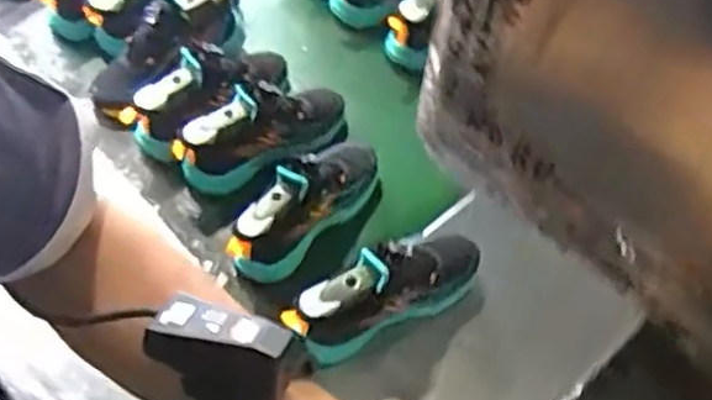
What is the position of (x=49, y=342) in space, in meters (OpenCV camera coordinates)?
(-0.323, 0.151, 0.801)

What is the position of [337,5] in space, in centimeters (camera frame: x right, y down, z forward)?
(-2.8, -28.9, 113.6)

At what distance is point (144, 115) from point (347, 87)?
292 millimetres

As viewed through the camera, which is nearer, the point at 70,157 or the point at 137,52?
the point at 70,157

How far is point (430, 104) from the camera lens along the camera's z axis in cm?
43.8

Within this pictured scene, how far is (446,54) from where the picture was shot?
0.405 meters

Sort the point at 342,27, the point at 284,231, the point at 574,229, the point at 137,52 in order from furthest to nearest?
1. the point at 342,27
2. the point at 137,52
3. the point at 284,231
4. the point at 574,229

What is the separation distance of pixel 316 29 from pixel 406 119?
0.215 m

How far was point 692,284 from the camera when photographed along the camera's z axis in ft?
1.174

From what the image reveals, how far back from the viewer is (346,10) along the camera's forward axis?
1.130 meters

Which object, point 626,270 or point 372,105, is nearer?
point 626,270

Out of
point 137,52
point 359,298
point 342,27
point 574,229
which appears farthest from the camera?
point 342,27

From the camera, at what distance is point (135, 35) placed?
3.315 feet

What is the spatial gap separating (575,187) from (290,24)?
0.845m

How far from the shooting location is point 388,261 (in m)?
0.764

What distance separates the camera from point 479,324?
882mm

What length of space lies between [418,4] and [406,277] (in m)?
0.470

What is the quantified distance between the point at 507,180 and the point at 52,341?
579 mm

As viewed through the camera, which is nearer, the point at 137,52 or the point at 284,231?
the point at 284,231

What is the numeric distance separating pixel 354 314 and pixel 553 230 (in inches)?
15.50

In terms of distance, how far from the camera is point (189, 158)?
954mm

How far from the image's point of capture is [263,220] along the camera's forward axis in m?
0.864

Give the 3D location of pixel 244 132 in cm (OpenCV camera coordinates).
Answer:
(-13.7, -8.3, 94.3)
